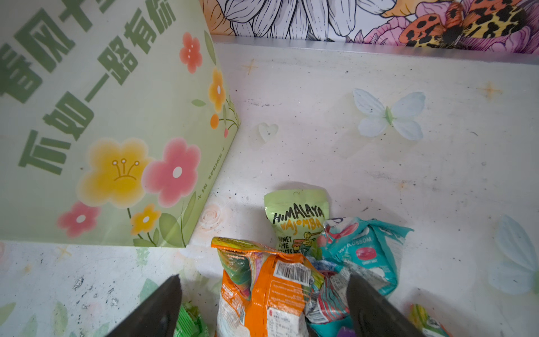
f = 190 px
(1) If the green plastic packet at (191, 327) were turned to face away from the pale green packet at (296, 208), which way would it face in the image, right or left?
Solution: Left
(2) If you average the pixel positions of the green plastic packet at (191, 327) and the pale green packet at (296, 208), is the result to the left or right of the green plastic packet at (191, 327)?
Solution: Right
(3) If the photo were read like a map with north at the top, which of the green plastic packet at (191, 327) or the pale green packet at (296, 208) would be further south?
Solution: The green plastic packet
